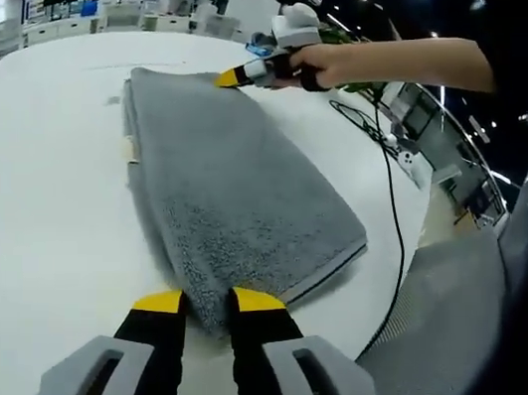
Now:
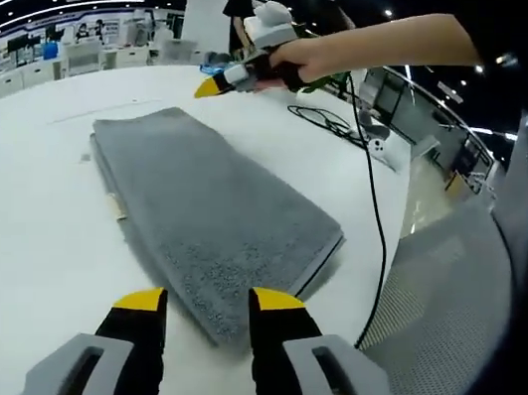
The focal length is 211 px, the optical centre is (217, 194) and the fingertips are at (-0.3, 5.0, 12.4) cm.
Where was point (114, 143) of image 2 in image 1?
[148, 92]
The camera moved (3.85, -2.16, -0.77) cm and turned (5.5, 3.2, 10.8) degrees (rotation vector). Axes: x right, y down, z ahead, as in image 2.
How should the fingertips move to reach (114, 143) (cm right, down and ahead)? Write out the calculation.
Same point in image 1: (148, 92)
Lens distortion: too large to triangulate
Depth ≈ 28.0 cm
Right of the camera ≈ -15.1 cm
Down from the camera ≈ -7.6 cm
From the fingertips = (right, down, depth) - fingertips = (-15.1, -7.6, 28.0) - (-0.3, 5.0, 12.4) = (-14.8, -12.6, 15.6) cm
Between the fingers? no
